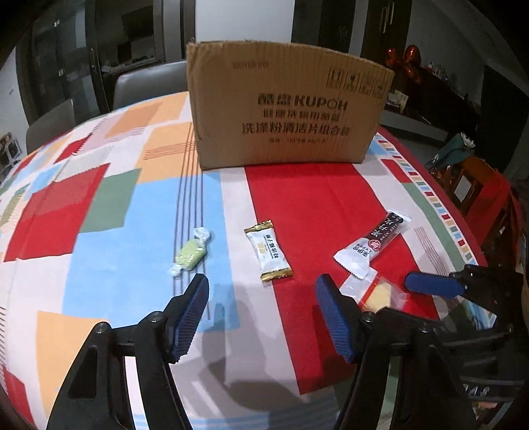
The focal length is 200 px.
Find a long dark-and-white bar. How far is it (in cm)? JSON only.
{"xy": [375, 239], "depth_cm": 16.7}
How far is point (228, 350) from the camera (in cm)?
12.2
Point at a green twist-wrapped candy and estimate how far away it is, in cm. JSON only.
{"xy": [191, 253], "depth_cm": 15.8}
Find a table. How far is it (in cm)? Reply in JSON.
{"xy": [99, 231], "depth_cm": 17.4}
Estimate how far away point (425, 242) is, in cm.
18.8
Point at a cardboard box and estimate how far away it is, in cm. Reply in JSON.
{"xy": [288, 102], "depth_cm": 18.2}
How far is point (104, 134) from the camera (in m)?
0.334
